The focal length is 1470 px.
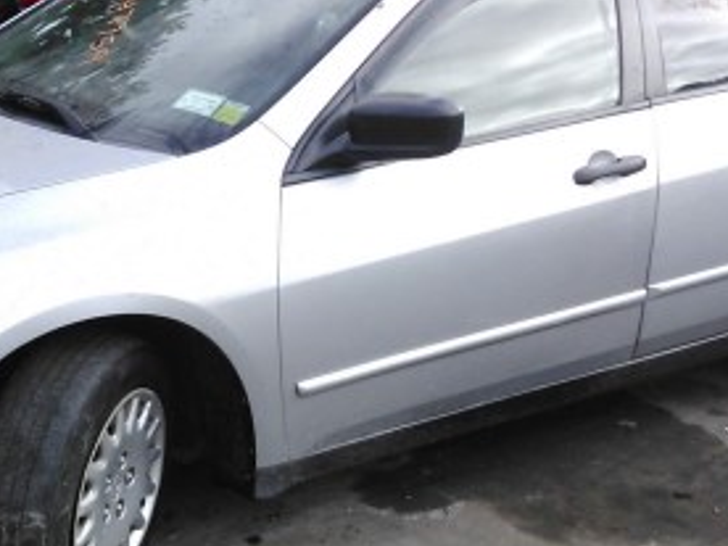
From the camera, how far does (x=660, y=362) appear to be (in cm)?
453

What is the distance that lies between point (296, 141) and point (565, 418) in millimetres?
1695

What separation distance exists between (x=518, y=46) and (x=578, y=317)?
0.77 metres

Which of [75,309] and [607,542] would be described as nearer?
[75,309]

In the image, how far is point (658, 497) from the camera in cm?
429

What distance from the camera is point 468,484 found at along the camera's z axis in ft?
14.0

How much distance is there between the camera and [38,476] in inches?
120

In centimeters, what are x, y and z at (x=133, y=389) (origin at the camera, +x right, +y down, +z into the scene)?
(-52, 26, 329)

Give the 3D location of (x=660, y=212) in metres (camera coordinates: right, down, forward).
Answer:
(0.84, -0.17, 4.27)

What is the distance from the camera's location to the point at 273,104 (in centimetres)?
359

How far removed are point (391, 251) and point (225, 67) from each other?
656 mm

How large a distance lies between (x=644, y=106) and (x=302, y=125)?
3.94ft

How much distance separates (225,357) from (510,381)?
3.25ft

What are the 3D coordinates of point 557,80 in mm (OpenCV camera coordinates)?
(533, -532, 4110)

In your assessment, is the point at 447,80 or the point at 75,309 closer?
the point at 75,309

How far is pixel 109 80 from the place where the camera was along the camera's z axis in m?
3.87

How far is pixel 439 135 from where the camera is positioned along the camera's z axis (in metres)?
3.47

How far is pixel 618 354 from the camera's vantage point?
4361mm

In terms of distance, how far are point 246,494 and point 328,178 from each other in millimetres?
810

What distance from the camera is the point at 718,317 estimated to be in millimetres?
4644
